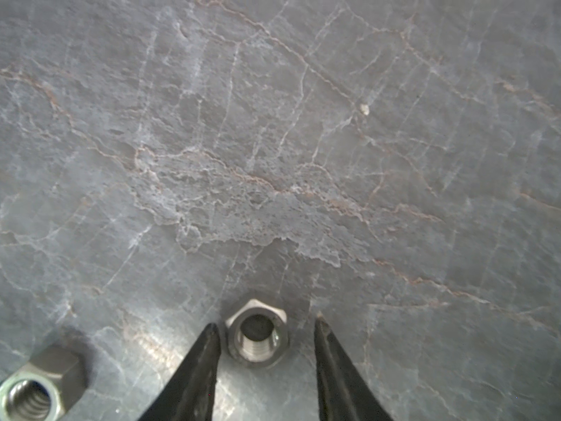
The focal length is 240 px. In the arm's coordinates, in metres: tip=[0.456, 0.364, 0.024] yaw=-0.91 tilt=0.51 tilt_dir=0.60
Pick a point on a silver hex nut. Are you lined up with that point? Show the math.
Silver hex nut: at (257, 339)
Spot straight below the gripper: (271, 334)
Error right in the picture ≈ -0.005 m
Error up in the picture ≈ -0.002 m
Picture right, in the arm's axes = (cos(yaw), sin(yaw)) = (cos(-0.91), sin(-0.91)) = (0.614, -0.790)
Picture up, in the arm's axes = (-sin(yaw), cos(yaw)) = (0.790, 0.614)
Move = error right × picture right + error up × picture up = -0.005 × (0.614, -0.790) + (-0.002) × (0.790, 0.614) = (-0.005, 0.003) m
Target = tip + move = (0.456, 0.364) + (-0.005, 0.003) = (0.451, 0.367) m
Distance to move = √((-0.005)² + 0.003²) = 0.006 m
Lined up (within 0.02 m)? 0.006 < 0.02, so yes
